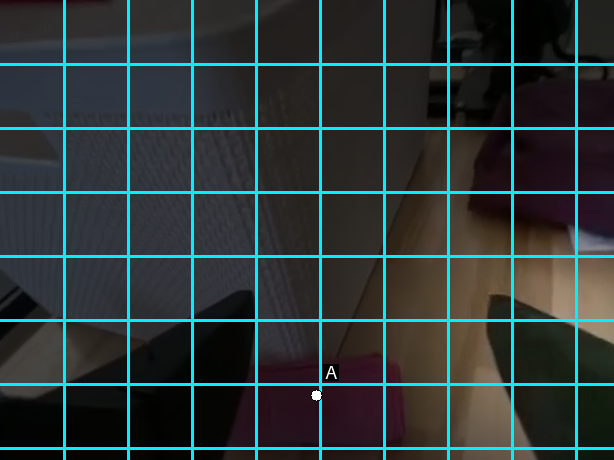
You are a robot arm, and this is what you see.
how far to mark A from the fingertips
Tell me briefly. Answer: Distance is 14.6 centimetres.
